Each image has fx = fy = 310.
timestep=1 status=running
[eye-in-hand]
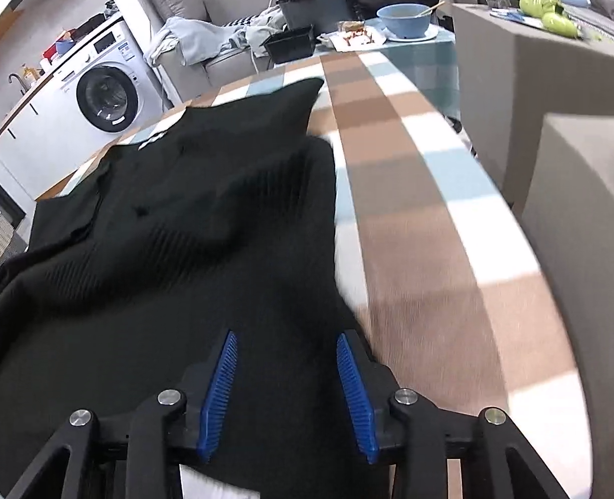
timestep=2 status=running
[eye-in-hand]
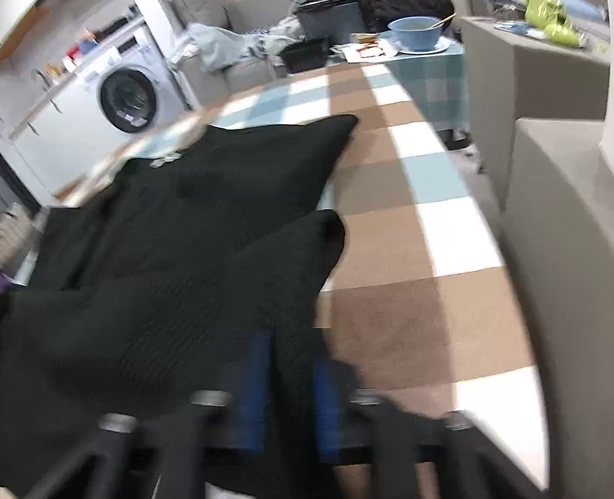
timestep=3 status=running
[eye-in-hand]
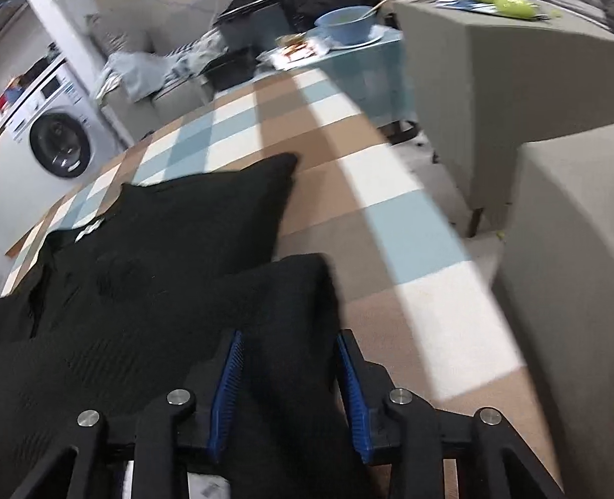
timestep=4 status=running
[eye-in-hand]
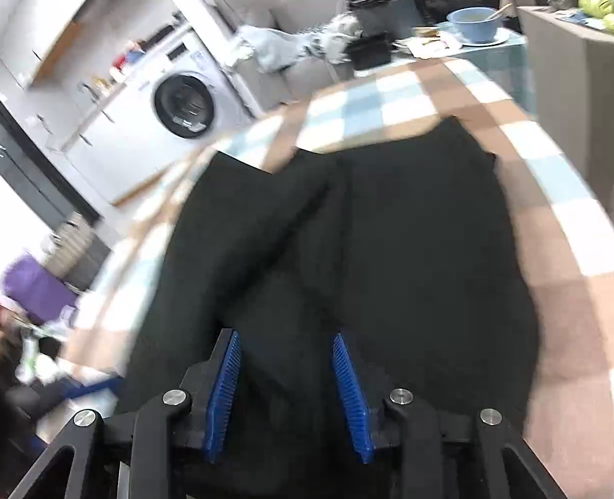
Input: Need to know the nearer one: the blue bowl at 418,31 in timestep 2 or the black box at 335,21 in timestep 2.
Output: blue bowl
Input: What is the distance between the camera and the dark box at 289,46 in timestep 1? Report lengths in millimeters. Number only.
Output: 849
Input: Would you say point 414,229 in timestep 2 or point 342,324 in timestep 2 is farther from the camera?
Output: point 414,229 in timestep 2
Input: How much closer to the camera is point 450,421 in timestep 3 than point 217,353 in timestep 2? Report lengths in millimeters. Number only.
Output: 93
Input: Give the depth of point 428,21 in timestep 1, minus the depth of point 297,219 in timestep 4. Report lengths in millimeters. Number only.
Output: 453
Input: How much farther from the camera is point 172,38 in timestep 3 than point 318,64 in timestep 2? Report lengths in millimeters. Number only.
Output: 740
